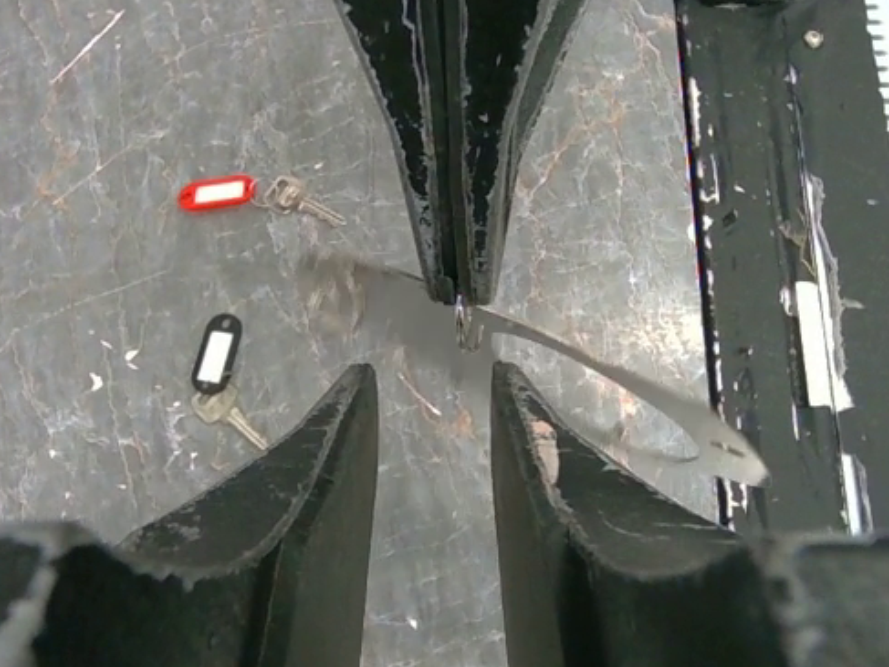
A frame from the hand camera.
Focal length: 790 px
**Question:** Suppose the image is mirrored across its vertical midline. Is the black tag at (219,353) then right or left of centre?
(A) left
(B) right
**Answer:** B

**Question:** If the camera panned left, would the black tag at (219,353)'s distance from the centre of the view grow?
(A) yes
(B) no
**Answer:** B

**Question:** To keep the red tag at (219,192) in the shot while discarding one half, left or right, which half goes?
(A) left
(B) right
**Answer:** B

